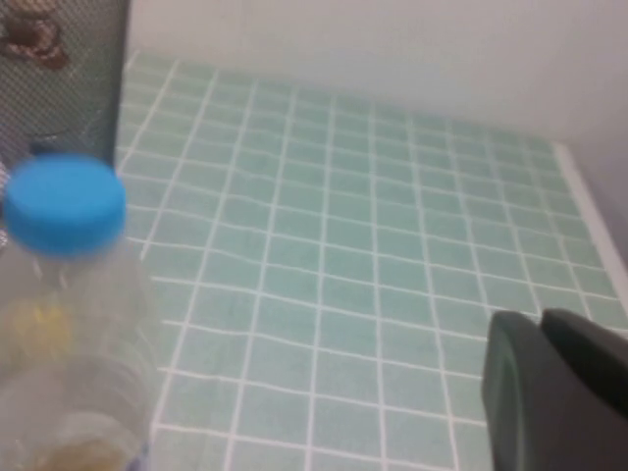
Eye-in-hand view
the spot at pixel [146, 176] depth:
26.8 inches.
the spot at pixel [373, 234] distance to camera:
28.0 inches.
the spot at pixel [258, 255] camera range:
26.0 inches.
